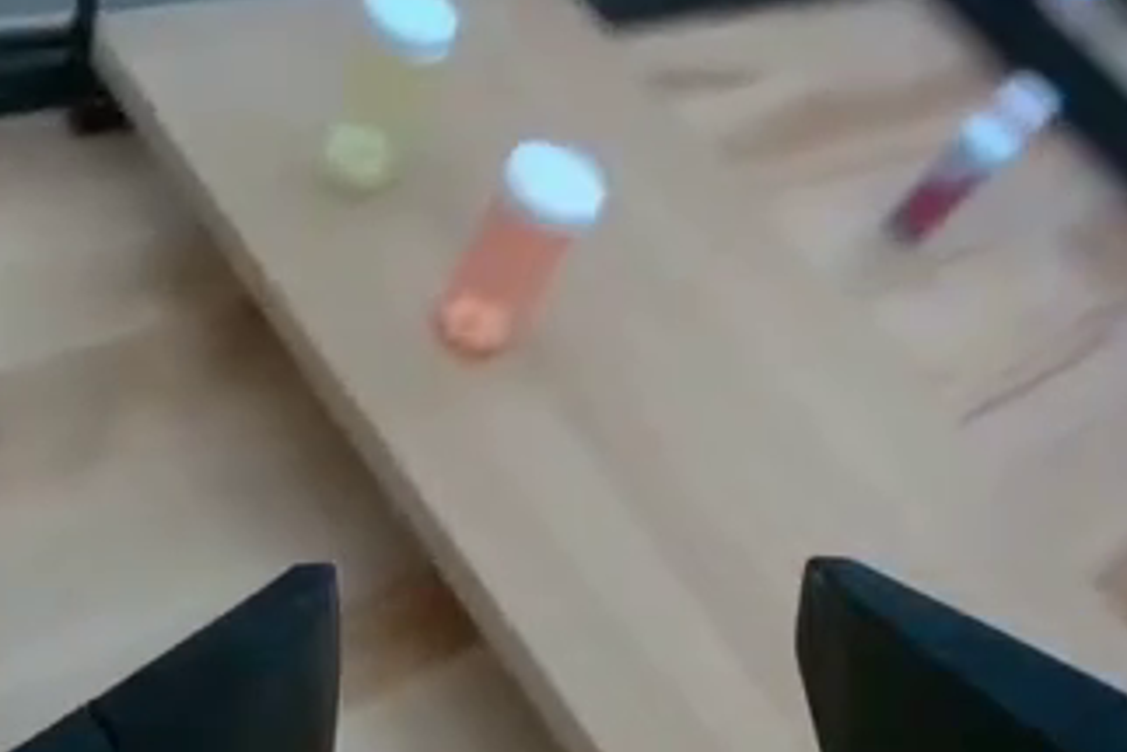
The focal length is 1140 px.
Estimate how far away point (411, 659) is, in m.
0.318
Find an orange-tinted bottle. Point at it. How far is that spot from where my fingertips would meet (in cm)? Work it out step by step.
Where the fingertips would meet: pixel (570, 614), depth ≈ 11.0 cm
Orange-tinted bottle: pixel (544, 211), depth ≈ 28.4 cm
Ahead = object depth - fingertip depth = 28.4 - 11.0 = 17.4 cm
Right of the fingertips ≈ 1.0 cm
Down from the fingertips ≈ -7.0 cm
Distance = √(ahead² + right² + down²) = √(17.4² + 1.0² + (-7.0)²) = 18.8 cm
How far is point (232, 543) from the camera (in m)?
0.318
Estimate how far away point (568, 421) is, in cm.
32.6
